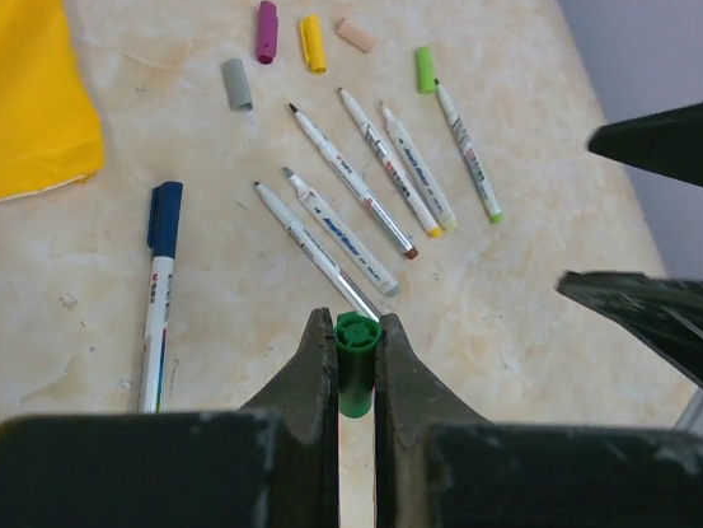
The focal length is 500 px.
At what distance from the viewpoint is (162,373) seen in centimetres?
24.0

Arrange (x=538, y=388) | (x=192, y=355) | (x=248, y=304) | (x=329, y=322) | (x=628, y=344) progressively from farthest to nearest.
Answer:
(x=628, y=344) > (x=538, y=388) > (x=248, y=304) > (x=192, y=355) > (x=329, y=322)

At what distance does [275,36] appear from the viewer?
32.5 centimetres

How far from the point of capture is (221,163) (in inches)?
11.54

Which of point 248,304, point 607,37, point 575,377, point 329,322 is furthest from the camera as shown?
point 607,37

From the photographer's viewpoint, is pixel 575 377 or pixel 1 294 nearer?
pixel 1 294

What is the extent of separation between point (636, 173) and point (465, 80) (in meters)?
0.315

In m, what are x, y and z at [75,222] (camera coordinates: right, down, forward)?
(-0.133, -0.020, 0.240)

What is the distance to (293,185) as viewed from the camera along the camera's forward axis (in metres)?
0.315

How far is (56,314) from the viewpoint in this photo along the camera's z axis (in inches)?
8.95

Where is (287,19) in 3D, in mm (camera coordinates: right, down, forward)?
(-45, -172, 348)

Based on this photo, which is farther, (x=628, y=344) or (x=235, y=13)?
(x=628, y=344)

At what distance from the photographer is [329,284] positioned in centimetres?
31.8

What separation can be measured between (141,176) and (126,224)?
28 mm

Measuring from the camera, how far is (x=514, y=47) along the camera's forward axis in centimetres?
52.2

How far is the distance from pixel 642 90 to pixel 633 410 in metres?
0.397

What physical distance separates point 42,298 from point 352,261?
178 millimetres

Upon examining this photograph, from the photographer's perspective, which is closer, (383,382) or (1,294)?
(383,382)

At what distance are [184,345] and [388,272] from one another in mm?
139

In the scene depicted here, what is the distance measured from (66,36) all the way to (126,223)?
3.53 inches

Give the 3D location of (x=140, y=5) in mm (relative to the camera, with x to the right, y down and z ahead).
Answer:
(-122, -149, 285)

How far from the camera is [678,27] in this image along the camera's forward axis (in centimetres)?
57.4

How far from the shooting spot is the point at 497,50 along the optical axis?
50.2 cm
